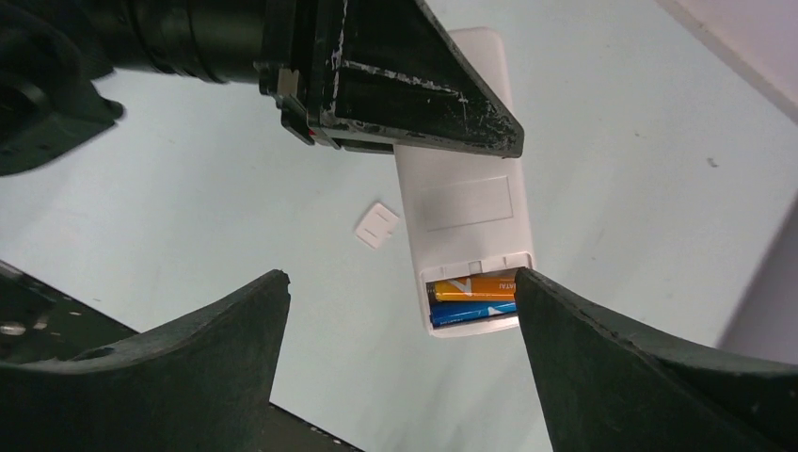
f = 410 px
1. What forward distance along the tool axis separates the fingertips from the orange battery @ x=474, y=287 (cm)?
1.1 centimeters
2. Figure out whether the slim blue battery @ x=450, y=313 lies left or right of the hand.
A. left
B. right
B. right
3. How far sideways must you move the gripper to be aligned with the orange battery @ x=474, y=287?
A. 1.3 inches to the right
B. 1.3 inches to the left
A. 1.3 inches to the right
